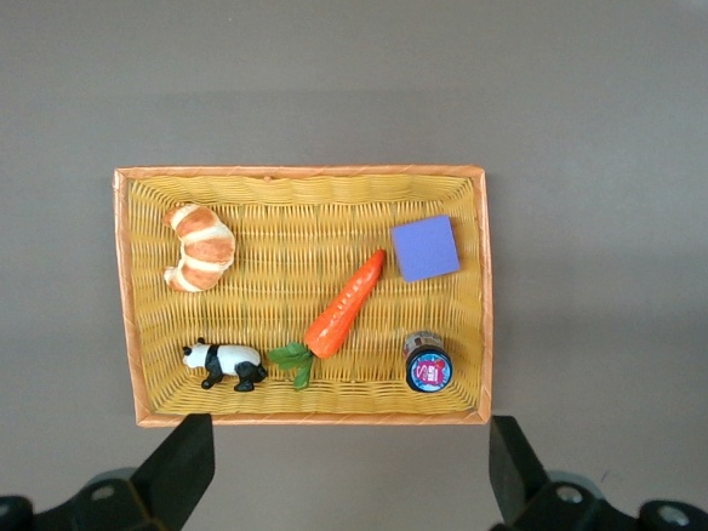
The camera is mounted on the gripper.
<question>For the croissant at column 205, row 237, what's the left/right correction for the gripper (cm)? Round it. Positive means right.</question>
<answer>-18</answer>
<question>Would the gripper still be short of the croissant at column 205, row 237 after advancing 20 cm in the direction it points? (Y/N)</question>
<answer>Y.</answer>
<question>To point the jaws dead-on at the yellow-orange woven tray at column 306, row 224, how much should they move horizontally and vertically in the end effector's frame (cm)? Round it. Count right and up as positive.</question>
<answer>(-8, 8)</answer>
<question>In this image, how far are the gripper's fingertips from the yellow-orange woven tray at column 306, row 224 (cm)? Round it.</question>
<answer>42</answer>
